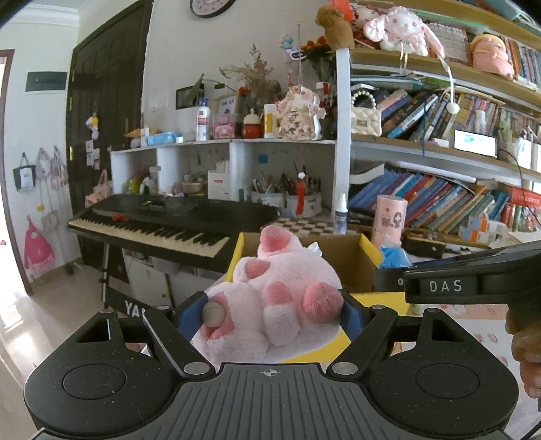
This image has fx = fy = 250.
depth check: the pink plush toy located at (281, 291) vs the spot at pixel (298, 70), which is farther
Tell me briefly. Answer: That's the spot at pixel (298, 70).
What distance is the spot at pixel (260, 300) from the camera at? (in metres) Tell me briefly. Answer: Around 0.133 m.
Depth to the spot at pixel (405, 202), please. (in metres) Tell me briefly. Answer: About 0.601 m from the camera.
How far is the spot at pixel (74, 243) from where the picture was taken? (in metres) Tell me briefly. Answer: Its depth is about 1.931 m.
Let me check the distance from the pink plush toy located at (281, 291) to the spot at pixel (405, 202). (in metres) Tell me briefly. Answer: Around 0.596 m, point to point.
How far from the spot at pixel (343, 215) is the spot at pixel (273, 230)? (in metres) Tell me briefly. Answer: My estimate is 0.513 m.
